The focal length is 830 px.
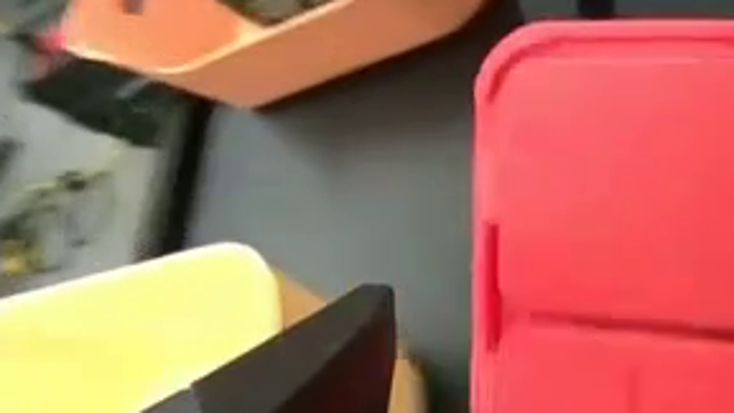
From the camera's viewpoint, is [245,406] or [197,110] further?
[197,110]

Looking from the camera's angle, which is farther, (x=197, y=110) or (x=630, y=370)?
(x=197, y=110)

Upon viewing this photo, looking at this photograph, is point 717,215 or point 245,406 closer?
point 245,406

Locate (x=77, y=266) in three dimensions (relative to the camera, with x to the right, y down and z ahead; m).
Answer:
(-0.742, 0.155, 2.386)

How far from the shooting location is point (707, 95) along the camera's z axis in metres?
0.102

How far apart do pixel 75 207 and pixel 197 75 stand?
208.8cm

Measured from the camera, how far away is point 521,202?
0.115 metres

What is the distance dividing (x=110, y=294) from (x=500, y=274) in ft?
1.199

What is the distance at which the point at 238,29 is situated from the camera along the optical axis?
0.635 m

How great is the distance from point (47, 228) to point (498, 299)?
2620 millimetres

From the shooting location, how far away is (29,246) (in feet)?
8.568

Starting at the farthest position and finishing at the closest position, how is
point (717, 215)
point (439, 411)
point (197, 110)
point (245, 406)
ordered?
point (197, 110) → point (439, 411) → point (717, 215) → point (245, 406)

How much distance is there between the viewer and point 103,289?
0.445 meters

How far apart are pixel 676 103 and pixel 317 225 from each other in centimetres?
43.3

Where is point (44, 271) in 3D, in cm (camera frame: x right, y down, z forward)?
(-86.5, 17.5, 250.6)

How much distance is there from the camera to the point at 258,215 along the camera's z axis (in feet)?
1.890

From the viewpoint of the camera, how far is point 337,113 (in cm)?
55.8

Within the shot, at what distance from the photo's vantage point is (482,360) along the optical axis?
4.72 inches

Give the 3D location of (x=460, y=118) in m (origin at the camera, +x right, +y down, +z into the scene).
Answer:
(0.055, -0.051, 0.479)

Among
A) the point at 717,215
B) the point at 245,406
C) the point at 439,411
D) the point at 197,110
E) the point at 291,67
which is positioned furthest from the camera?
the point at 197,110

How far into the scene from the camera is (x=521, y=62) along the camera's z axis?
0.115 metres

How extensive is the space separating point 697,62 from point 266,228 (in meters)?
0.474

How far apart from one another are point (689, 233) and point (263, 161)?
1.654ft
